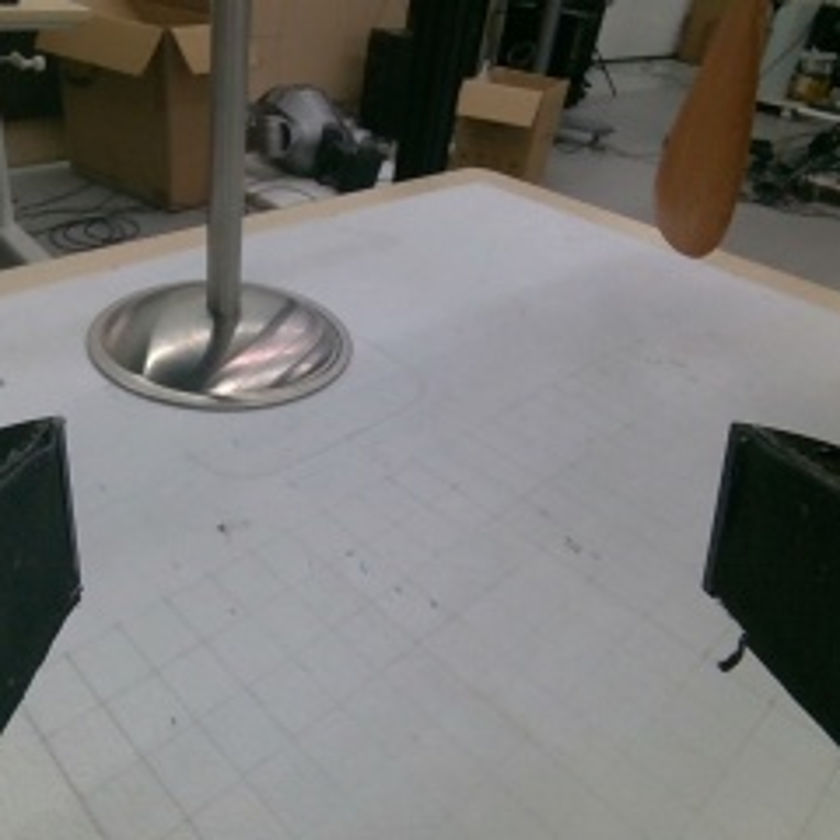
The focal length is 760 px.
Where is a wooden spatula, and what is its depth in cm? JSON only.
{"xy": [705, 166], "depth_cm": 36.2}
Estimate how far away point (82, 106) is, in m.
2.334
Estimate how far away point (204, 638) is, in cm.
26.6
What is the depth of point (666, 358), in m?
0.471
